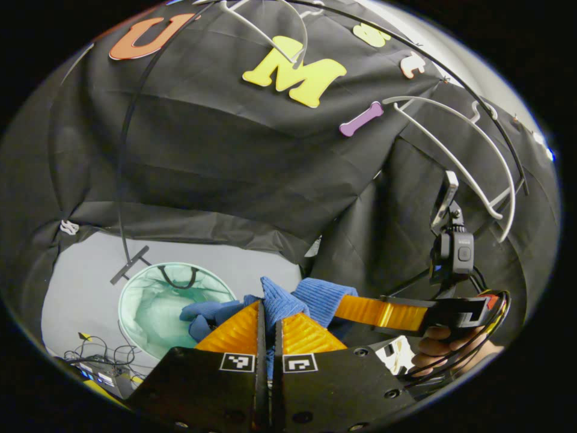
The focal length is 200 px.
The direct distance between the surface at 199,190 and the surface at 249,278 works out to 78.5 cm.
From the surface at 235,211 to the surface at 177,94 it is 74.3 cm.
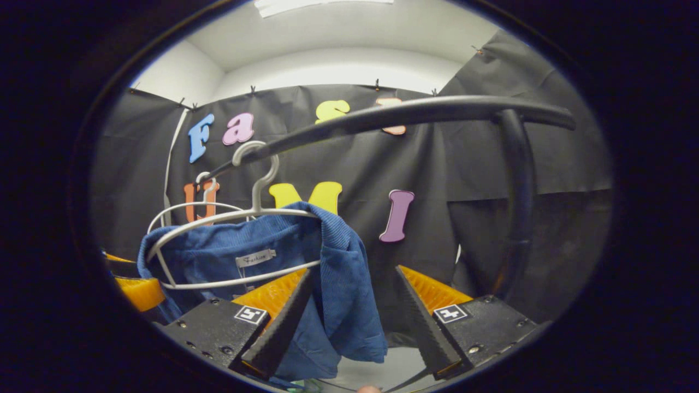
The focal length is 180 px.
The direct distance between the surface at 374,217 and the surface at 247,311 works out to 78.1 cm.
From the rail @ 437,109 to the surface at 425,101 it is 0.9 cm.
